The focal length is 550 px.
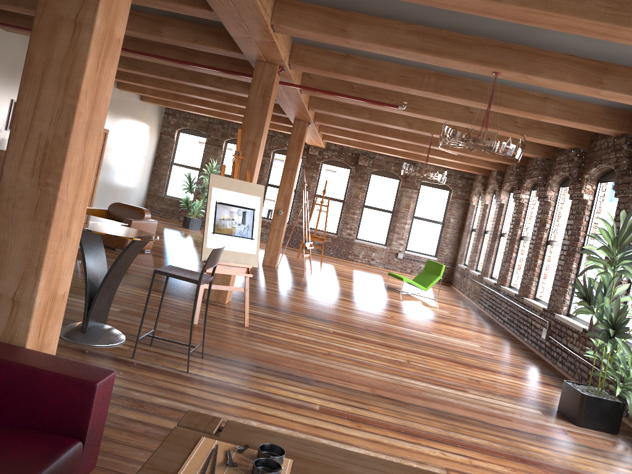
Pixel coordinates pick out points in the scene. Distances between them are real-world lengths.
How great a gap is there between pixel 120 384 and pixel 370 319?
482 centimetres

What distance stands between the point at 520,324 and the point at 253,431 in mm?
8063

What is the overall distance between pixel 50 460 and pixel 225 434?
0.64m

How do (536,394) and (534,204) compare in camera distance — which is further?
(534,204)

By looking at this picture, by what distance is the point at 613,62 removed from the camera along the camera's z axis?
512 cm

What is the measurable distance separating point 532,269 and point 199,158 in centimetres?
1044

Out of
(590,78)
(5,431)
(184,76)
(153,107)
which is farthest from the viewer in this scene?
(153,107)

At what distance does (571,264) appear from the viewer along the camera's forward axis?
26.0 ft

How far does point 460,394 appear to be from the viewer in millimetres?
5270

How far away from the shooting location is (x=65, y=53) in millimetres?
2467

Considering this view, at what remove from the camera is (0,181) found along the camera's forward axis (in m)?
2.49

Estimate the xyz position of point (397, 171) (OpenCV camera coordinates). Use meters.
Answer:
(2.35, -1.17, 15.86)

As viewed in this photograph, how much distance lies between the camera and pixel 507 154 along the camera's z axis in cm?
501

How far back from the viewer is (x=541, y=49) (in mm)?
5182

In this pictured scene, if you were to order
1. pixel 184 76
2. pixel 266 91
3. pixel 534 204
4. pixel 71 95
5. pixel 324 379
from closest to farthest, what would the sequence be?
1. pixel 71 95
2. pixel 324 379
3. pixel 266 91
4. pixel 184 76
5. pixel 534 204

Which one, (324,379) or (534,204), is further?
(534,204)

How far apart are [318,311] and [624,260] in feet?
13.2

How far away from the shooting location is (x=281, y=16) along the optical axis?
535cm

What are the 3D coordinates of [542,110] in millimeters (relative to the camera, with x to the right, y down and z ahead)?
(2735, -1221, 6611)

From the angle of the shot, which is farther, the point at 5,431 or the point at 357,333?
the point at 357,333

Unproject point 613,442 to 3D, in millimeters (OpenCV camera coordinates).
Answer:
(2641, 2048, 4859)

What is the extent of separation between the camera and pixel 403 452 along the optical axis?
3.66 meters

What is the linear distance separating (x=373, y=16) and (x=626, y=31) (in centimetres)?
229
